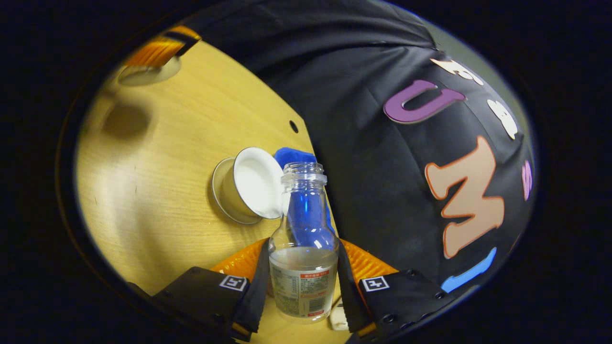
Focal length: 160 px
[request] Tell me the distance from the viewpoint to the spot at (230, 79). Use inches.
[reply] 11.5 inches
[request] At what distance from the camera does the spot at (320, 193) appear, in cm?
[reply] 11.7 centimeters
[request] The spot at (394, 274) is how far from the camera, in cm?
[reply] 6.1 centimeters
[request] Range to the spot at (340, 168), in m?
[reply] 0.557 meters
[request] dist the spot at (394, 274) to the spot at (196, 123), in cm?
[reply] 31.7 centimeters
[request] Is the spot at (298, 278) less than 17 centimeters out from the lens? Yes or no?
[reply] yes
